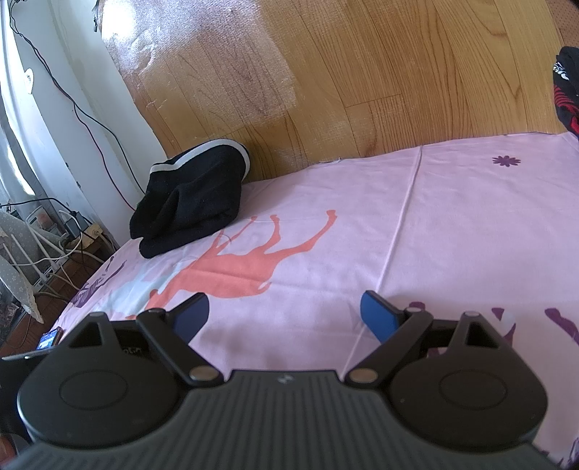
What's the distance from my viewpoint to pixel (430, 81)? A rough figure will do.
27 cm
camera to the wooden headboard at (362, 90) distance pls
A rough figure will do. Answer "skip" if you can't see it.
32 cm
How far into the scene is pixel (281, 50), counting from the camera? A rough figure will do.
32 cm
